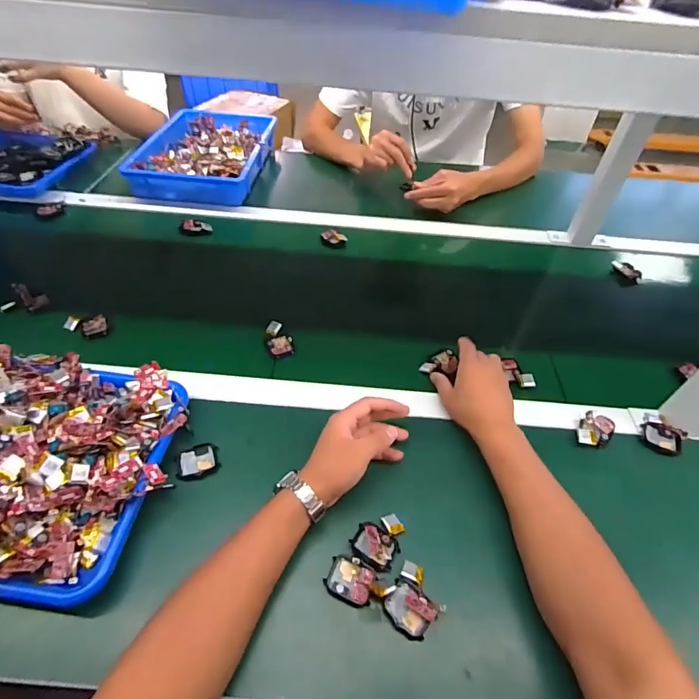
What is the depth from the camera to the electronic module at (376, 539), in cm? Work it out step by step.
Opposite edges: (394, 514), (365, 563)
True span across the view: about 6.0 cm
Span in pixels = sqrt((394 - 365)^2 + (563 - 514)^2) = 57 px
Focal length: about 430 px
Distance = focal length * true span / span in pixels = 430 * 6.0 / 57 = 45.3 cm
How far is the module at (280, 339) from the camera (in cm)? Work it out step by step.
Opposite edges: (276, 320), (276, 358)
True span across the view: about 5.5 cm
Span in pixels = 358 - 320 = 38 px
Distance = focal length * true span / span in pixels = 430 * 5.5 / 38 = 62.2 cm
